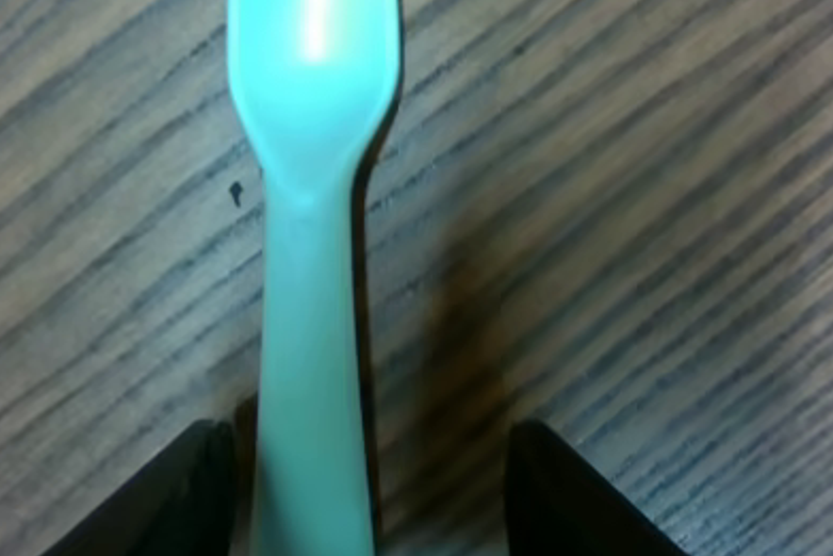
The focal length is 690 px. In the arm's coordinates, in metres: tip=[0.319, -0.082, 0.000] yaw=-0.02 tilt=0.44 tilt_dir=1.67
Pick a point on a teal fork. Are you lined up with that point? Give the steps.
Teal fork: pixel (314, 28)
Where the gripper would land: (359, 448)
Offset right in the image ≈ -0.007 m
Offset up in the image ≈ 0.062 m
Image right, in the arm's axes = (cos(yaw), sin(yaw)) = (cos(-0.02), sin(-0.02)) = (1.000, -0.020)
Image up, in the arm's axes = (-sin(yaw), cos(yaw)) = (0.020, 1.000)
Move = offset right × image right + offset up × image up = -0.007 × (1.000, -0.020) + 0.062 × (0.020, 1.000) = (-0.006, 0.062) m
Goal = tip + move = (0.319, -0.082) + (-0.006, 0.062) = (0.313, -0.020) m
Length of the move = √((-0.006)² + 0.062²) = 0.062 m
Lined up (within 0.02 m)? 0.062 ≥ 0.02, so no
